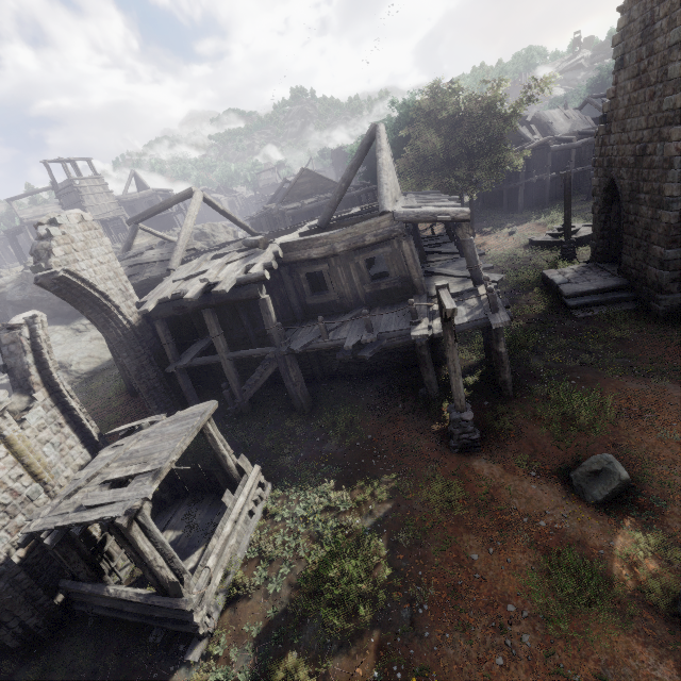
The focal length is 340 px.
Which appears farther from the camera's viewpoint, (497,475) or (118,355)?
(118,355)

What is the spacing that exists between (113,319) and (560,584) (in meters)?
14.4

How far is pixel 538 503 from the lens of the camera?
7562 millimetres

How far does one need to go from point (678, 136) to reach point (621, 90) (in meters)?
4.08

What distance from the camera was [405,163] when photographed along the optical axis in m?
25.3

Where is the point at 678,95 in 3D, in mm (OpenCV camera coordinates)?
(9899, -7186, 9977)

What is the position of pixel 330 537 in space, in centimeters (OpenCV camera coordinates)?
(-24, 469, 809)

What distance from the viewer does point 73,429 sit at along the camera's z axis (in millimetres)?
9586

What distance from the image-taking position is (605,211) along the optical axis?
1543 cm

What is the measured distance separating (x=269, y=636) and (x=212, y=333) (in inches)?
350

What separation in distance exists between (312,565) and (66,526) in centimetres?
485

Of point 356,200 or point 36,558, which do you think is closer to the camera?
point 36,558

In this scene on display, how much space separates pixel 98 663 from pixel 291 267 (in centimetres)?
1159

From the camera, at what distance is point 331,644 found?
6.23 metres

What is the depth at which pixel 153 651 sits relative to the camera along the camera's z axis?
6781 mm

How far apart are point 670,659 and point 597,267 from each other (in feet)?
52.1

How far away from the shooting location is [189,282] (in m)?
11.9

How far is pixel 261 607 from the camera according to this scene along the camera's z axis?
7082mm

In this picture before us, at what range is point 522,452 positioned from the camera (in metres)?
9.04

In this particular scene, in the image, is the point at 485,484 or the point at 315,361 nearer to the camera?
the point at 485,484

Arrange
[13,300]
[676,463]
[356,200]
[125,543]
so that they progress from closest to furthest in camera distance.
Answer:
[125,543], [676,463], [13,300], [356,200]

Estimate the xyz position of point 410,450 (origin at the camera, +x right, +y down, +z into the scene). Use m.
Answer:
(2.03, 3.21, 9.92)

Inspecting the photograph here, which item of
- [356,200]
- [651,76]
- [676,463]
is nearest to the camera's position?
[676,463]
